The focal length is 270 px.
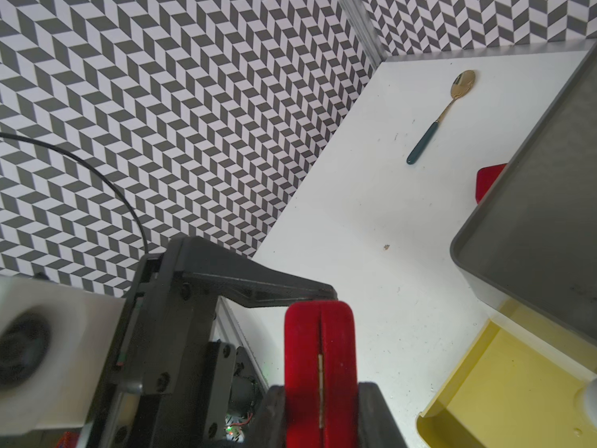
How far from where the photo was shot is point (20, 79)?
0.430m

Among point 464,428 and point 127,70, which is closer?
point 464,428

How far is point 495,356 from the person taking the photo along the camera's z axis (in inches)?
11.42

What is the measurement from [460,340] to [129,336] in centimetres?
35.2

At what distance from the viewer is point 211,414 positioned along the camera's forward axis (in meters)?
0.130

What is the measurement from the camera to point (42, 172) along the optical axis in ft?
1.566

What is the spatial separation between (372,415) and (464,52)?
0.649m

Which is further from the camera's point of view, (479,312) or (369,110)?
(369,110)

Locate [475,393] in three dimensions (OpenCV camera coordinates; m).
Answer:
(0.199, 0.178, 0.287)

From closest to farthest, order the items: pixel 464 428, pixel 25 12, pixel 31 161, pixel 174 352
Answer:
pixel 174 352 < pixel 464 428 < pixel 25 12 < pixel 31 161

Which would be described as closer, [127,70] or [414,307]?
[414,307]

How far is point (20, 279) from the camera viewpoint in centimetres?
8.1

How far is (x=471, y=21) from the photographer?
478 millimetres

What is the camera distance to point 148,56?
19.48 inches

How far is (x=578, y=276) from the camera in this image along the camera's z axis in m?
0.129

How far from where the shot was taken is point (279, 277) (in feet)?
0.425

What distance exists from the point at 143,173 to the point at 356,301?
0.478m

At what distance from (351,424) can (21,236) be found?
2.175 ft

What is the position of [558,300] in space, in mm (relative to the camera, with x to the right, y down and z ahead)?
(131, 36, 130)

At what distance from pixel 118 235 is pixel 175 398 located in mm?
553

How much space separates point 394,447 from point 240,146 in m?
0.630

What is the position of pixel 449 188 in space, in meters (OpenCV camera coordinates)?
(0.235, -0.050, 0.415)

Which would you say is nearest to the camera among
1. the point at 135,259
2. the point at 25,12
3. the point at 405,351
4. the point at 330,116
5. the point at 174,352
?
the point at 174,352
